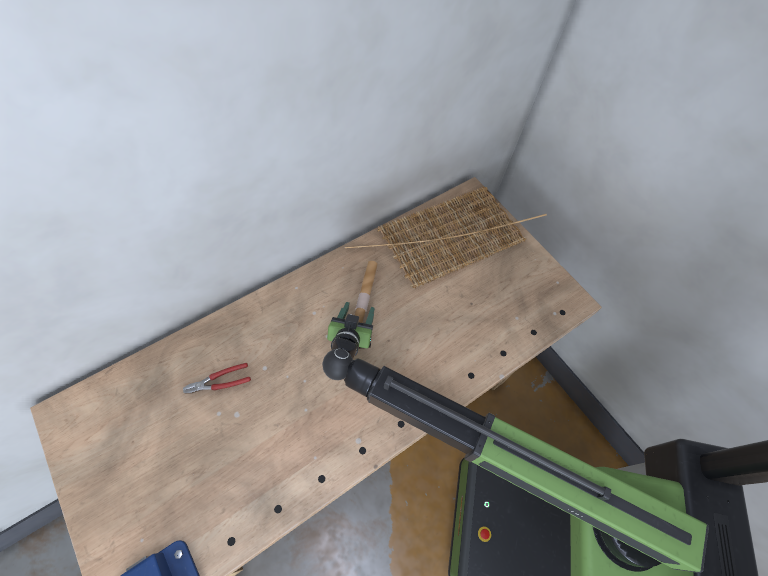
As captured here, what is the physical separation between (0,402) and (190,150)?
2.707ft

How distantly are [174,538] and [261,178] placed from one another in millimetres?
854

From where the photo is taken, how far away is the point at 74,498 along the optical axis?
105.2 centimetres

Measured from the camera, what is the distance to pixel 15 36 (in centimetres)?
57.5

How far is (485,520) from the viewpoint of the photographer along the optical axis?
5.302ft

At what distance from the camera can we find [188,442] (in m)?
1.123

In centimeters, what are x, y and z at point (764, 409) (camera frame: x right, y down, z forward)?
(110.8, 35.4, 129.2)

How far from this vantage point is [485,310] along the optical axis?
133.9 cm

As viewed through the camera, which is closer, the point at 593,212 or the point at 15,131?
the point at 15,131

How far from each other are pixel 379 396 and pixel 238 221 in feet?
1.775

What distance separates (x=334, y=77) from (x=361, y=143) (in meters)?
0.223

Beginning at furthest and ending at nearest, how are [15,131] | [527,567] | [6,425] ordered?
[527,567]
[6,425]
[15,131]

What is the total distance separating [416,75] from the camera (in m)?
1.052

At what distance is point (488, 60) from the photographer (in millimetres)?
1163

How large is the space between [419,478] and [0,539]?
5.260 ft

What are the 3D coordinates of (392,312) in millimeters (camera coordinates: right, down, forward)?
(25, 73, 1322)

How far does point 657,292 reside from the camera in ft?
4.633

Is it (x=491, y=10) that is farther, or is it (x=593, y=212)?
(x=593, y=212)

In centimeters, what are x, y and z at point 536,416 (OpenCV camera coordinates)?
(71.3, 60.1, 207.4)

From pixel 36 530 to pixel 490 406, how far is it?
195.5cm

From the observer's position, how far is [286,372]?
122.0 cm

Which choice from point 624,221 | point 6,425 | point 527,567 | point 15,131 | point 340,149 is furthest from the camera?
point 527,567

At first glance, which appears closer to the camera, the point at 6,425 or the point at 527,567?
the point at 6,425
